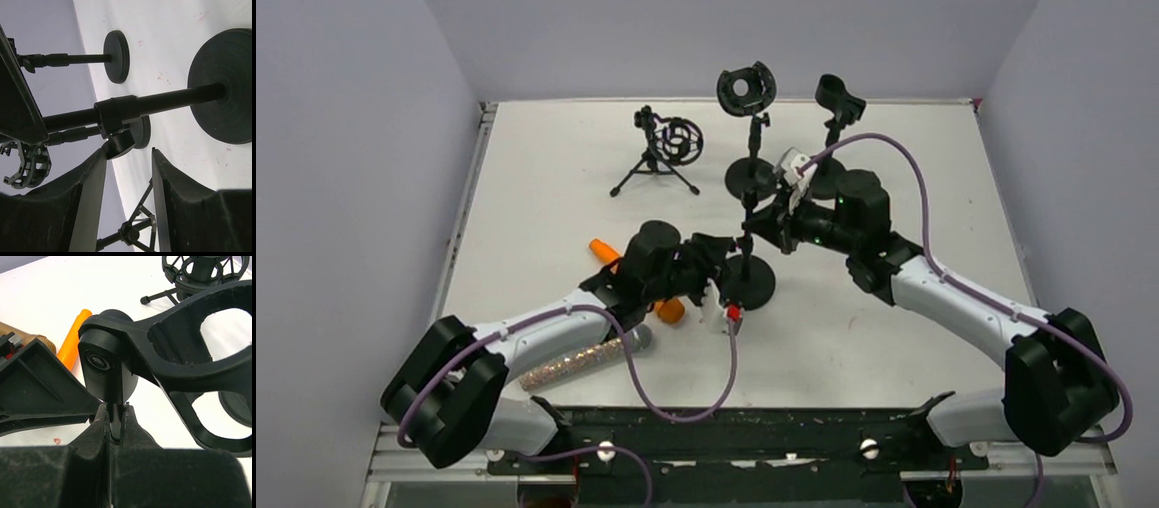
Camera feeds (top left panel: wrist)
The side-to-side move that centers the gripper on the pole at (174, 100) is 0.036 meters to the right.
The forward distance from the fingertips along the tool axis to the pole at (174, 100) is 0.047 meters.
